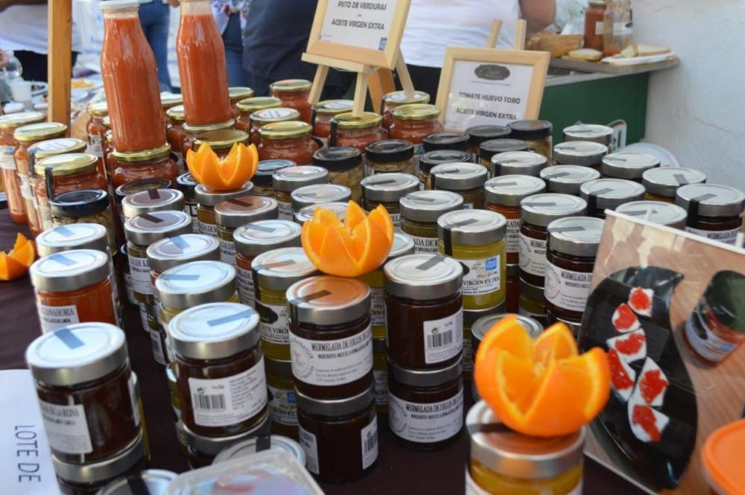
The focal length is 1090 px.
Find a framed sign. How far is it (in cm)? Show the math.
Pixel: (491, 85)
Edges: (437, 96), (544, 75)
Size in the image = √((544 - 437)² + (96 - 75)²) = 109 px
Physical size ≈ 16.4 cm
Distance = focal length · physical size / size in the image = 1090 · 16.4 / 109 = 164.0 cm
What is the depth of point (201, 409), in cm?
87.9
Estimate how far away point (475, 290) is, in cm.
104.4
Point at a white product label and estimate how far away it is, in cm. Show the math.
Pixel: (331, 359)
Edges: (292, 362), (372, 354)
Size in the image = √((372 - 292)² + (362 - 354)²) = 80 px
Physical size ≈ 6.7 cm
Distance = focal length · physical size / size in the image = 1090 · 6.7 / 80 = 91.3 cm
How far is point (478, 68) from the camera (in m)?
1.65
